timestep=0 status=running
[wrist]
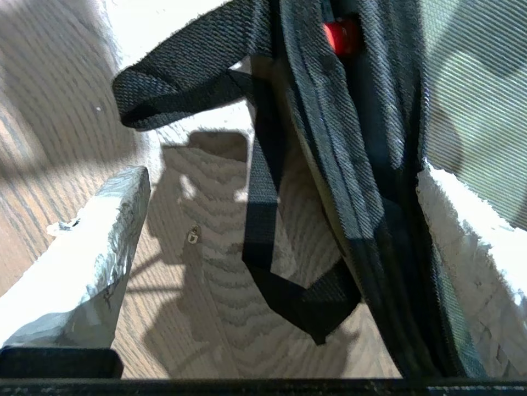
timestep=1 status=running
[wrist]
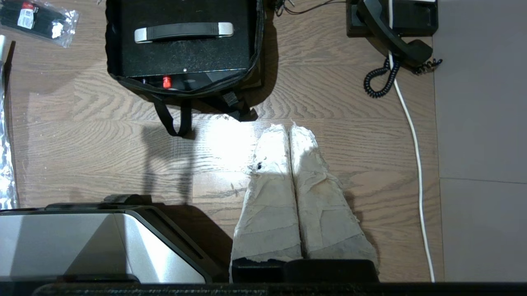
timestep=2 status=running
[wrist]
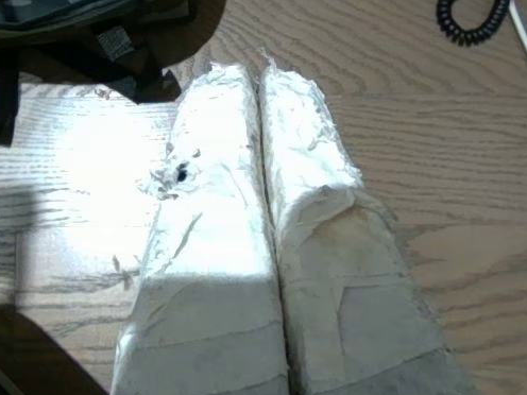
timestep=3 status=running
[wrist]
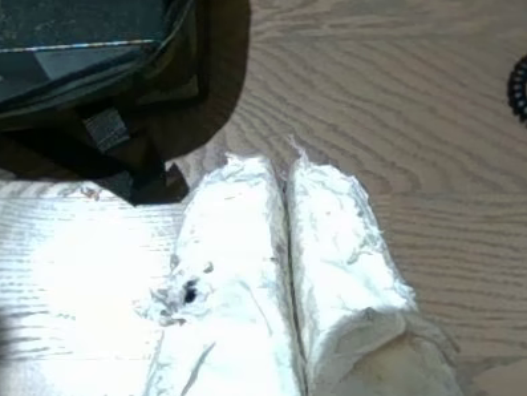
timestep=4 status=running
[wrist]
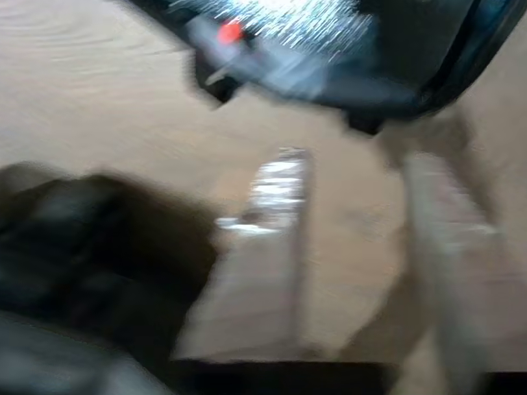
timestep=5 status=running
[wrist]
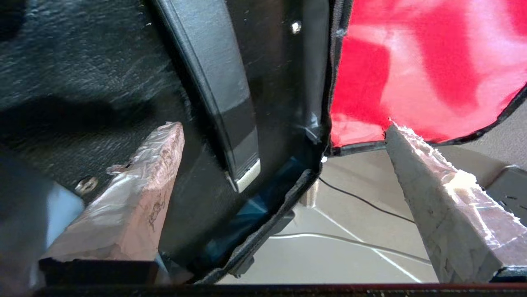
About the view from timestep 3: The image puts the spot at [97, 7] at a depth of 58.3 cm.
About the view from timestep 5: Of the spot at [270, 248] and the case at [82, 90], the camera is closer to the case at [82, 90].
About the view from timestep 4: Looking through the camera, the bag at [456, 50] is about 33.1 cm away.
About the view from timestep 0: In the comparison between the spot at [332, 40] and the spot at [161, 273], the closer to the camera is the spot at [332, 40].
